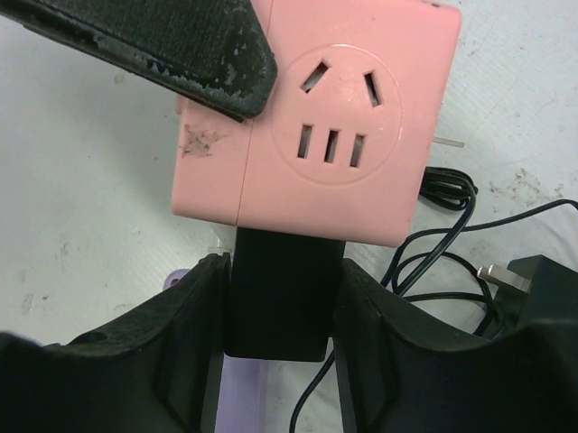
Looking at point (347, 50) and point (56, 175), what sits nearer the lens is point (347, 50).
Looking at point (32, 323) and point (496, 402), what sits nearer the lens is point (496, 402).
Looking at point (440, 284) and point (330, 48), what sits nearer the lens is point (330, 48).
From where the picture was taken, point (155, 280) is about 22 centimeters away.
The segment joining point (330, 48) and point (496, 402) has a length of 7 centimeters.
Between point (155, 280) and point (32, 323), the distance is 8 centimeters.
